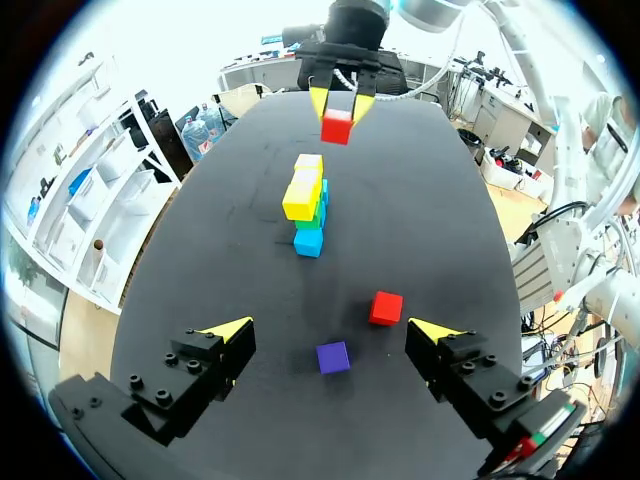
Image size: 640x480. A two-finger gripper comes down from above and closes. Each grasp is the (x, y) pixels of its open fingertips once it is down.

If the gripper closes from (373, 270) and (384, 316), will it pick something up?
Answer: No

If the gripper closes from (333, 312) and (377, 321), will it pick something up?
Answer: No

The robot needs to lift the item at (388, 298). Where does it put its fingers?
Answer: [[362, 307], [404, 315]]

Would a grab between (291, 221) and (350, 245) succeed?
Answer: No

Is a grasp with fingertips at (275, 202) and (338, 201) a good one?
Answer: Yes

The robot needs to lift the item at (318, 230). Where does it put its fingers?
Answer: [[278, 204], [335, 191]]

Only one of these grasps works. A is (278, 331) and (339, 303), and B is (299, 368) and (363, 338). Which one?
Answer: B

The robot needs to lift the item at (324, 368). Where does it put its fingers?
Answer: [[311, 361], [356, 353]]

